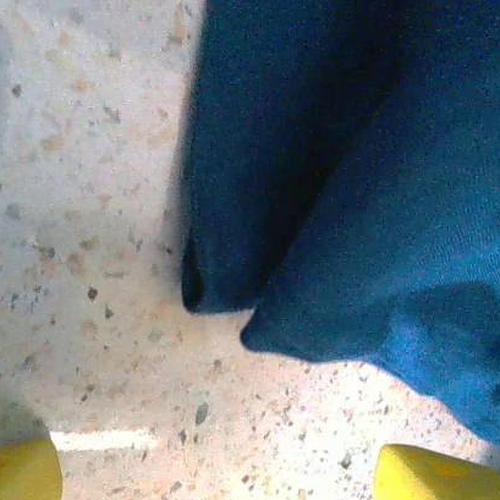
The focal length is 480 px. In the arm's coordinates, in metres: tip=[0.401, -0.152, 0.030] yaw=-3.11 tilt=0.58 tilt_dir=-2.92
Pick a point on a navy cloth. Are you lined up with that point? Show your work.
Navy cloth: at (390, 183)
Spot straight below the gripper: (175, 422)
Error right in the image ≈ 0.038 m
Error up in the image ≈ 0.052 m
Image right, in the arm's axes = (cos(yaw), sin(yaw)) = (cos(-3.11), sin(-3.11)) = (-1.000, -0.032)
Image up, in the arm's axes = (-sin(yaw), cos(yaw)) = (0.032, -1.000)
Move = error right × image right + error up × image up = 0.038 × (-1.000, -0.032) + 0.052 × (0.032, -1.000) = (-0.036, -0.053) m
New position = tip + move = (0.401, -0.152) + (-0.036, -0.053) = (0.365, -0.205) m
Length of the move = √((-0.036)² + (-0.053)²) = 0.064 m
Lined up (within 0.02 m)? 0.064 ≥ 0.02, so no
